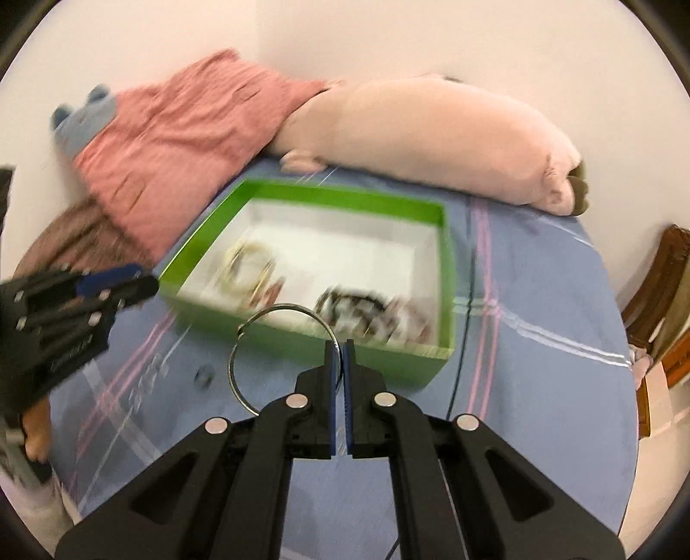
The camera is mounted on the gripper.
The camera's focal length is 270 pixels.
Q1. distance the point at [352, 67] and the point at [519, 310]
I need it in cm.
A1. 66.2 centimeters.

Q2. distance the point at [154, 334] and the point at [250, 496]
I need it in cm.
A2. 29.8 centimeters.

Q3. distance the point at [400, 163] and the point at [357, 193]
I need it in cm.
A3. 17.3 centimeters.

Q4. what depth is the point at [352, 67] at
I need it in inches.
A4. 20.3 inches.

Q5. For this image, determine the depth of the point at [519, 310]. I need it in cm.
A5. 28.4 centimeters.

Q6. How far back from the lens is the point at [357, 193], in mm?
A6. 317 millimeters.

